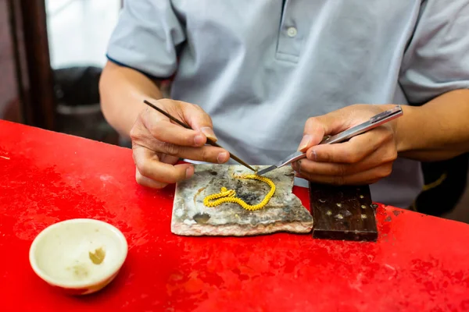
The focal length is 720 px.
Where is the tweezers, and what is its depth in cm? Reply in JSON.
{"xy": [341, 136], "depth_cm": 73.8}
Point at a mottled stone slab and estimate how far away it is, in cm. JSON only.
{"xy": [234, 213], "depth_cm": 70.9}
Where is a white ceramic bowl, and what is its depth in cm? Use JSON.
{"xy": [78, 255], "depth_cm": 64.6}
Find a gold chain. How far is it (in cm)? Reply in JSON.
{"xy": [232, 194], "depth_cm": 73.2}
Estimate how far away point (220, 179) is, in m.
0.76
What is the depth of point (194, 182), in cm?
75.1
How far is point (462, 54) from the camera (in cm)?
86.6
